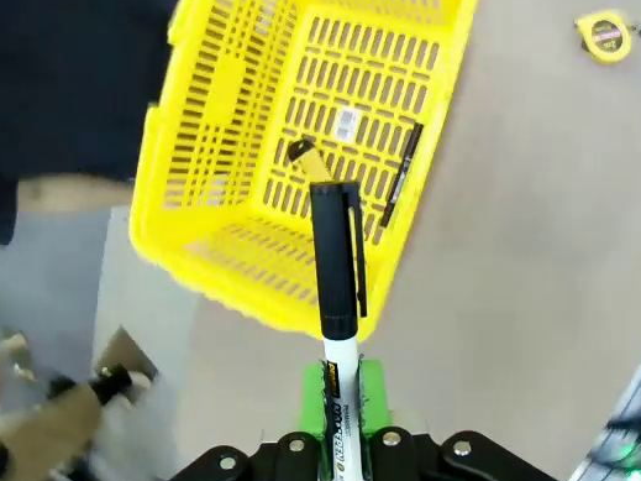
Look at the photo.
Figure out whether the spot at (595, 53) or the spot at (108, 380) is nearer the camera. the spot at (595, 53)
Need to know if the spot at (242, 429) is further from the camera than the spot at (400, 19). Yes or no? yes
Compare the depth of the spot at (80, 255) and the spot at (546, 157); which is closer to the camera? the spot at (546, 157)
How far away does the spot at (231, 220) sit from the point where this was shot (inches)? ~21.5 in
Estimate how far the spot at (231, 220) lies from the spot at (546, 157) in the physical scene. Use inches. ~15.1 in
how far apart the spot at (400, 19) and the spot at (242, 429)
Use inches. ~24.6 in
